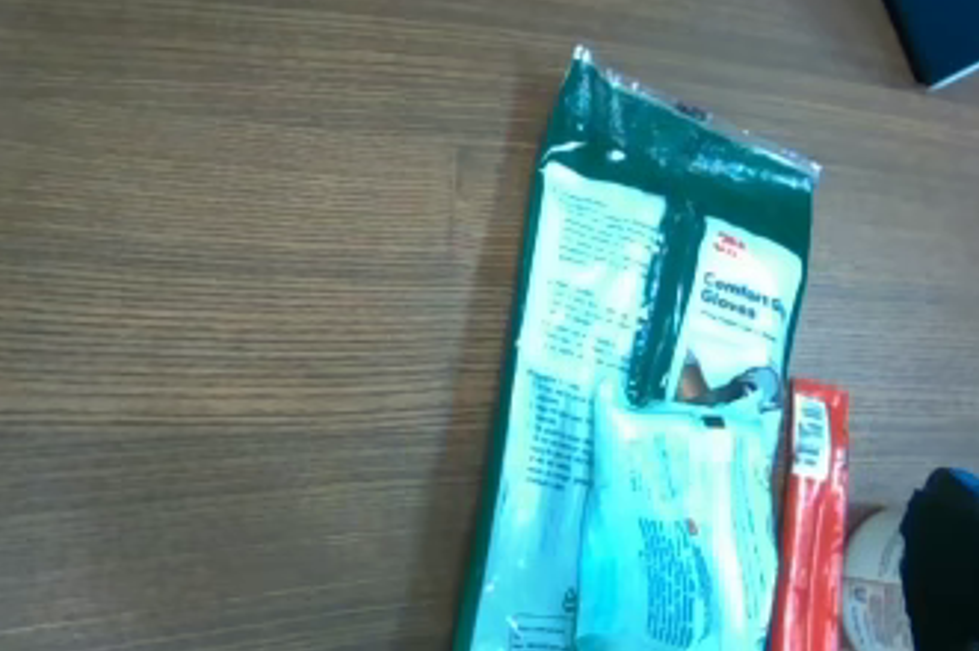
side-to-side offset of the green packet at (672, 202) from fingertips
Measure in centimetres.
To be in line with the green packet at (672, 202), the fingertips should slide 10.2cm to the right.
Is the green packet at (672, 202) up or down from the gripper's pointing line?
In the end effector's frame, pointing straight at the green packet at (672, 202) requires the gripper to move down.
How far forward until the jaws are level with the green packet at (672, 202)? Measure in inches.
Ignoring sideways offset, the green packet at (672, 202) is ahead of the fingertips along the gripper's axis by 10.3in.
